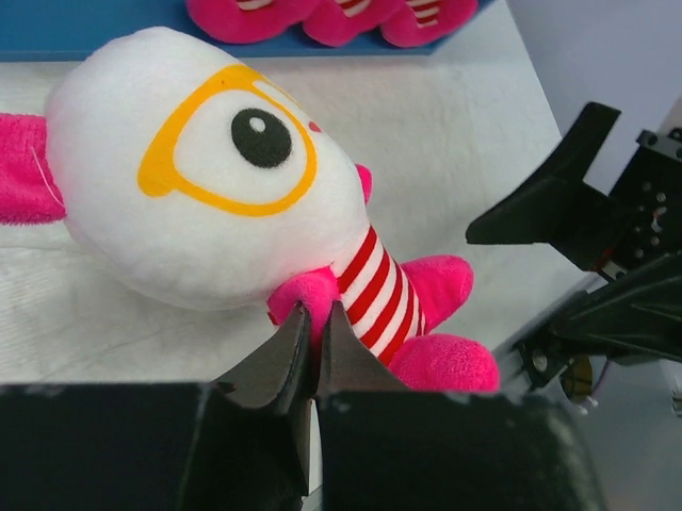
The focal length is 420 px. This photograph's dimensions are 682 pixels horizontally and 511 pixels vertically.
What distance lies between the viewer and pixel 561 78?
2.504 feet

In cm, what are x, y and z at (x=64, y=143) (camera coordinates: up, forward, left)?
(3.1, 10.9, 7.2)

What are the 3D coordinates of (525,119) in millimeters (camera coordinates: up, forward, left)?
(229, 678, -305)

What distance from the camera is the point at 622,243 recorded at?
10.65 inches

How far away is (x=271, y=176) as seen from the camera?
0.421ft

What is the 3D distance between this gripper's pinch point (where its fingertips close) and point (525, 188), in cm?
19.4

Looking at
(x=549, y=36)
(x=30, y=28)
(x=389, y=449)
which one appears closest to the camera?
(x=389, y=449)

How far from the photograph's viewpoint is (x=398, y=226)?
47.2 centimetres

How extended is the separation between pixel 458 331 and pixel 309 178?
39.6cm

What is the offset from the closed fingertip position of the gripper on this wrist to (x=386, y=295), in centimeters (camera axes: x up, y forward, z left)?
(0.3, 1.6, -2.4)

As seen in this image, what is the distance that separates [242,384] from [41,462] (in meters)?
0.05

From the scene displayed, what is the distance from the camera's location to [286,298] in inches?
5.51

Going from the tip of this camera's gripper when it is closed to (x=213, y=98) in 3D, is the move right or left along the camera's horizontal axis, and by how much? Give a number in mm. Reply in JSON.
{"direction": "left", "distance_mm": 32}

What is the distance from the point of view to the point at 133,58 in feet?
0.38

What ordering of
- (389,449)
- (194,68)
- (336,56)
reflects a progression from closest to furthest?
(389,449), (194,68), (336,56)

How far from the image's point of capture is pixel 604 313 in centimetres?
21.3

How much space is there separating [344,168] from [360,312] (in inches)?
2.08

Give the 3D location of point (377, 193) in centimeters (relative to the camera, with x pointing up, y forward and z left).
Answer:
(7.4, 46.6, -4.3)

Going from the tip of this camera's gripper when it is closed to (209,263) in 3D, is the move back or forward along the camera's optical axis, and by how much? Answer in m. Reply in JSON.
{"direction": "back", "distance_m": 0.027}

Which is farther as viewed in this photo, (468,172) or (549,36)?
(549,36)

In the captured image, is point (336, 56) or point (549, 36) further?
point (549, 36)

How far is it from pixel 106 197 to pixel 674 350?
27.5 centimetres

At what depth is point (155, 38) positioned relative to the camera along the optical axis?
0.12 metres

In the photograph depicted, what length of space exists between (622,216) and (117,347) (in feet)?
1.15

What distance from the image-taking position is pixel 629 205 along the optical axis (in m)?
0.27
